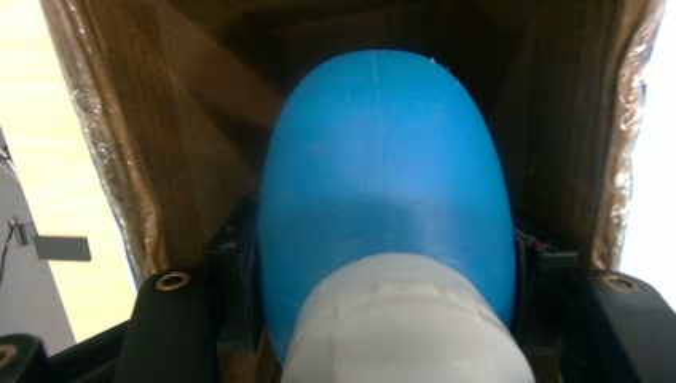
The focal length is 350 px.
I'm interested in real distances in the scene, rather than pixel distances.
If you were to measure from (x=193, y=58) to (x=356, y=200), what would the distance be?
0.08 m

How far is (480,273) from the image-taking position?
0.07 m

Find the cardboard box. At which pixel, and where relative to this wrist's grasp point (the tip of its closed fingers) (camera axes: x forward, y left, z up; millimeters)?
(198, 120), offset (-21, 47, 27)

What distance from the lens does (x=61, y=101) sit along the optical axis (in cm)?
24.8

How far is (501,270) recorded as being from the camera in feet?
0.24

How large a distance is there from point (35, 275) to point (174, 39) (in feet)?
1.04

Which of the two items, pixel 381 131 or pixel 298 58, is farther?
pixel 298 58

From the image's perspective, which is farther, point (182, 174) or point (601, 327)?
point (182, 174)

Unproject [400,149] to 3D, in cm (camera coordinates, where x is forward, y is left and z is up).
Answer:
(6.7, -1.2, 0.8)

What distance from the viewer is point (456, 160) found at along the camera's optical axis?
70 mm

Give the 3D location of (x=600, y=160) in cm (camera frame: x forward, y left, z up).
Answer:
(5.5, -4.2, 0.5)

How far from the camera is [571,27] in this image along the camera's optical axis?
7.0 cm

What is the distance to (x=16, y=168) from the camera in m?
0.27

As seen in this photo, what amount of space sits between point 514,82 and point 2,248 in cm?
40.3

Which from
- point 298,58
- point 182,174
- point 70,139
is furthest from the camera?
point 70,139

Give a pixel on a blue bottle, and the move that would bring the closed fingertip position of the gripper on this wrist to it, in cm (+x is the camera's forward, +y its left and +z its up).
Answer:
(386,184), offset (-4.7, 0.0, 0.9)

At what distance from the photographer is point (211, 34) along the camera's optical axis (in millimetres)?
121

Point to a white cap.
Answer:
(404,324)

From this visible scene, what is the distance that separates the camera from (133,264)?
0.06m
